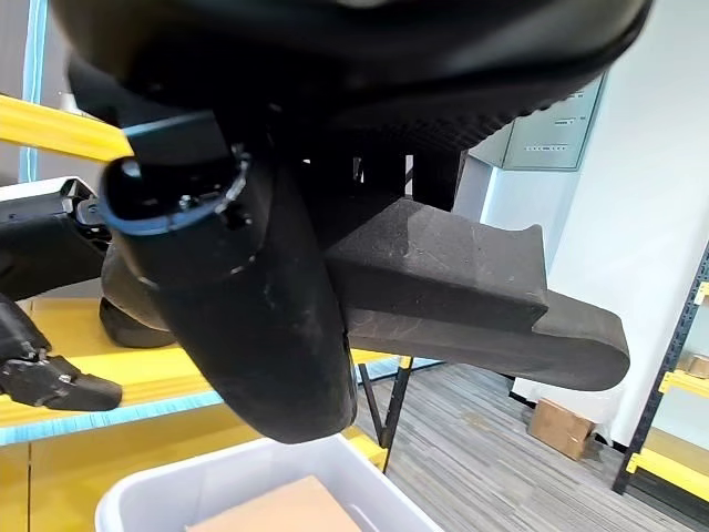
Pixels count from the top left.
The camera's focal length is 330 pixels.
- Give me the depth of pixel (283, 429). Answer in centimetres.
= 9.0
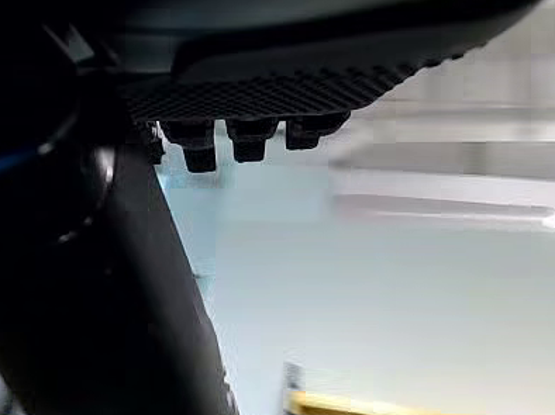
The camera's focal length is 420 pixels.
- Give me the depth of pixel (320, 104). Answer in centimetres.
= 8.2
